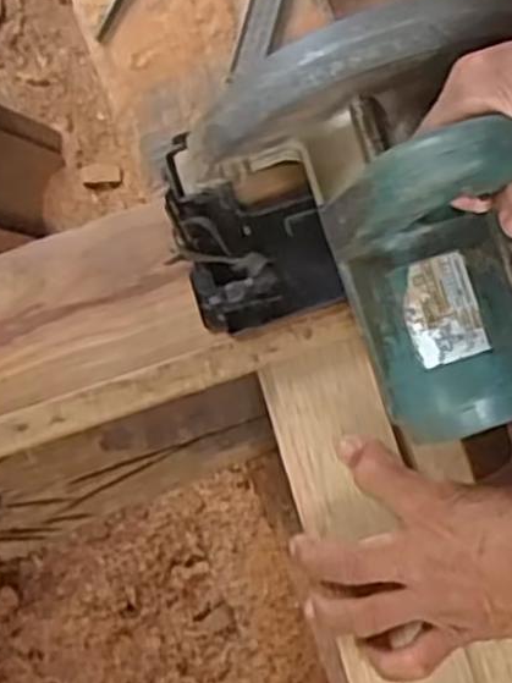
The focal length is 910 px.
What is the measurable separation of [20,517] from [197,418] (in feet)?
0.423

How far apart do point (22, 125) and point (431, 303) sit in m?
0.686

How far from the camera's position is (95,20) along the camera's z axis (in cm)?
67.0

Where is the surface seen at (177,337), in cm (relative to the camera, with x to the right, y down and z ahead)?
(-4.4, -0.4, 55.5)

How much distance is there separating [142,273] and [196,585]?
1.388ft

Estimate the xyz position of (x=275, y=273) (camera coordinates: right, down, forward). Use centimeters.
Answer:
(1.2, -4.1, 53.9)

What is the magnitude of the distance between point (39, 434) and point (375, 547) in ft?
0.670

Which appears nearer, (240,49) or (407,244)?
(407,244)

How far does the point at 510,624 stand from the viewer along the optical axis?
0.483 m

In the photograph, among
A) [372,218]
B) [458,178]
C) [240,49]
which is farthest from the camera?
[240,49]

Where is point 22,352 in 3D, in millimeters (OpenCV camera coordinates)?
(-136, 3, 576)

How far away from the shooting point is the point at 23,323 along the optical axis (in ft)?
1.893

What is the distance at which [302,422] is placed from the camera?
0.547 metres

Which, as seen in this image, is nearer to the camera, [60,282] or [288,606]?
[60,282]

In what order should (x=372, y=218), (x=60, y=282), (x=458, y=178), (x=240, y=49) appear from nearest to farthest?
(x=458, y=178) < (x=372, y=218) < (x=60, y=282) < (x=240, y=49)

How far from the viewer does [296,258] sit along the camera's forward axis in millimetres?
537

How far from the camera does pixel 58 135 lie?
1039 mm

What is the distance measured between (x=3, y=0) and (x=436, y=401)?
0.916 metres

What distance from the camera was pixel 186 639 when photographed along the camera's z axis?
88.4 cm

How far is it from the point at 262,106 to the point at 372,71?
2.28 inches

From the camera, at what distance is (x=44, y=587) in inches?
35.44

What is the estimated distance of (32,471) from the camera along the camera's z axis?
2.092 feet

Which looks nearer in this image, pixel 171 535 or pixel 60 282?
pixel 60 282
